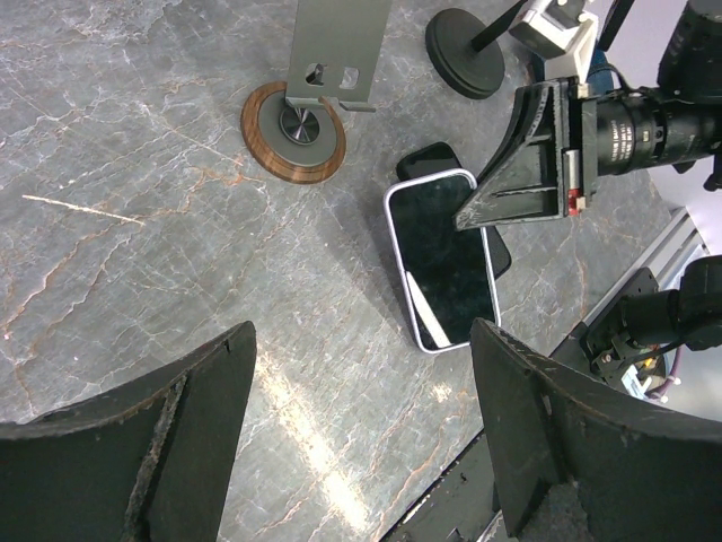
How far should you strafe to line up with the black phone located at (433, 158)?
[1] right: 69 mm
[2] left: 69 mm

1

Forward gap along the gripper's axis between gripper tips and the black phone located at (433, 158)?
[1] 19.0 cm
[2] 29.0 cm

2

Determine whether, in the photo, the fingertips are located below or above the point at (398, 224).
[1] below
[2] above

1

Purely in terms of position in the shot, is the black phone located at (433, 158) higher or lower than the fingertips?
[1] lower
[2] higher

2

